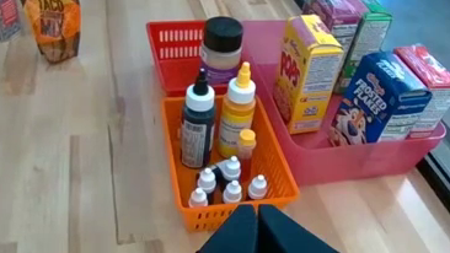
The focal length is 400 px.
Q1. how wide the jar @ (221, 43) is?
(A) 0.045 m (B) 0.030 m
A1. A

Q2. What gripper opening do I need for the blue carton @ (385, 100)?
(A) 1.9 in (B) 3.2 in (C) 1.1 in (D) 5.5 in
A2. B

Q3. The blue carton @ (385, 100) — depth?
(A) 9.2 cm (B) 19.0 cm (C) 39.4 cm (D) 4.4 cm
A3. C

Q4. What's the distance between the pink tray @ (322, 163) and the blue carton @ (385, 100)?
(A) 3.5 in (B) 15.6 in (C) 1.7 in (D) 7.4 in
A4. A

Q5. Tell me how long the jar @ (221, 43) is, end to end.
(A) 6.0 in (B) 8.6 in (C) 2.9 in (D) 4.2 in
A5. C

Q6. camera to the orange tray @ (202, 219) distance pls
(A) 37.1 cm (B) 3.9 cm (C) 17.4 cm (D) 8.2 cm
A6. A

